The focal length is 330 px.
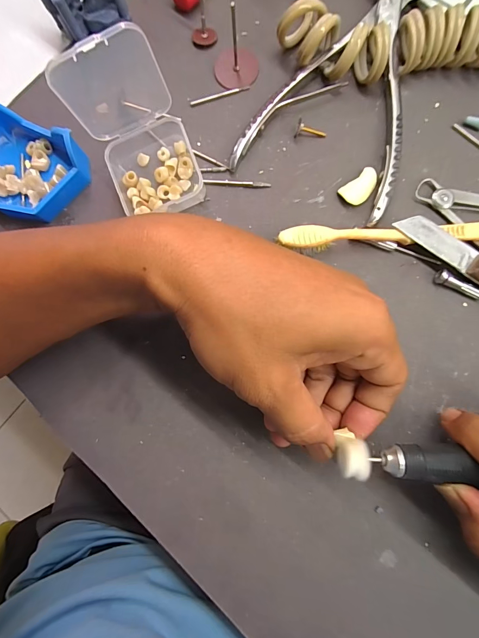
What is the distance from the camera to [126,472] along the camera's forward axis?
0.212 m

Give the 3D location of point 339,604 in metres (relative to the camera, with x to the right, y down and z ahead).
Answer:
(0.059, 0.169, 0.192)

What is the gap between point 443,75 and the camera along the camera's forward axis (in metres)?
0.223

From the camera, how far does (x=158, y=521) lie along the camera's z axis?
20.7cm

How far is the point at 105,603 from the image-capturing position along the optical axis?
28.0cm

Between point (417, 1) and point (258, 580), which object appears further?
point (417, 1)

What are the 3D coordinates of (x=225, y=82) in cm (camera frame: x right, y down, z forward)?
(-1.0, -17.2, 23.6)

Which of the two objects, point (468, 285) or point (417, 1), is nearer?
point (468, 285)

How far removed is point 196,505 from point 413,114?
0.297 meters

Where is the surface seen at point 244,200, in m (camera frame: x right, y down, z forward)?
(0.003, -0.081, 0.224)

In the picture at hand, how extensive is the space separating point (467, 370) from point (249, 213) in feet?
0.561

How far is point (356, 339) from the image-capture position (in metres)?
0.140

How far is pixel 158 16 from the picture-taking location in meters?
0.246

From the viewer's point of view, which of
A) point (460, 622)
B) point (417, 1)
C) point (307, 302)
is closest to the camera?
point (307, 302)

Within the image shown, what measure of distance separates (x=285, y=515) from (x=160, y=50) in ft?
1.093

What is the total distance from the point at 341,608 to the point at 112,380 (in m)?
0.196

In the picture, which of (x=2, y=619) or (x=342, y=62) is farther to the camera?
(x=2, y=619)

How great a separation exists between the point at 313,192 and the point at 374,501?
19.8cm

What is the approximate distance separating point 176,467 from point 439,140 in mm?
279

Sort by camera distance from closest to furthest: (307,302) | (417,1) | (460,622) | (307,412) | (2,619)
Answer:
(307,302)
(307,412)
(460,622)
(417,1)
(2,619)

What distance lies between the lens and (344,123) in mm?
224

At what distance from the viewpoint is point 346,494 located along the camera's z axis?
0.653 ft

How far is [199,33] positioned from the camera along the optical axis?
0.789 ft
